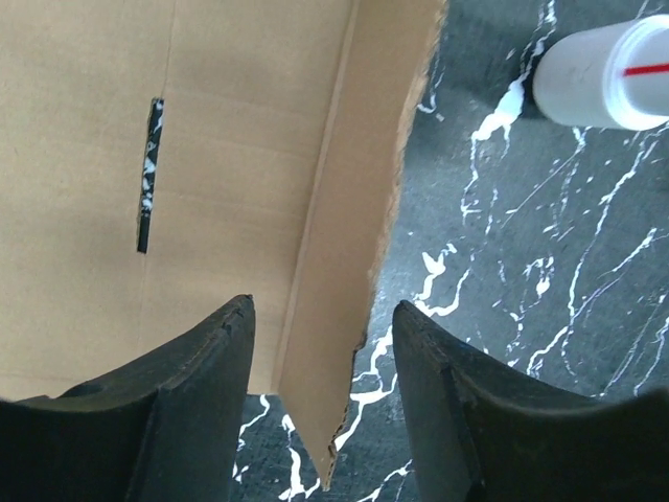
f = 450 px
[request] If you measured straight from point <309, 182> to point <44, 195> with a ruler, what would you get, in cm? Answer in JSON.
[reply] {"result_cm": 10.0}
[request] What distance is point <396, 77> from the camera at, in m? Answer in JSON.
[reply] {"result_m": 0.127}
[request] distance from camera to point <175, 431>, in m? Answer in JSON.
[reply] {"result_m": 0.072}
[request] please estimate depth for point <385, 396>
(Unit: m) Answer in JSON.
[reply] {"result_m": 0.221}
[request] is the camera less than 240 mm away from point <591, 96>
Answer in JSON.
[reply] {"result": true}
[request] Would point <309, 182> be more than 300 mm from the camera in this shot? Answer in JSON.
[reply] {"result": false}
